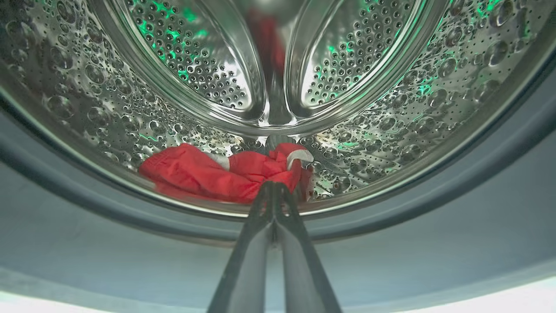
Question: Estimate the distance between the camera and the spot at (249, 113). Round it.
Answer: 46 centimeters.

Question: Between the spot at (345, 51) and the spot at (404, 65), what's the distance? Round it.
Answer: 10 centimeters.

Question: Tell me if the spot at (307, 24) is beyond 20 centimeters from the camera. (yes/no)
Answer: Yes.

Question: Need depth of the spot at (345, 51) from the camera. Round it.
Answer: 37 centimeters.

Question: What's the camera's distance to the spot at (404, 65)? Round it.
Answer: 35 centimeters.

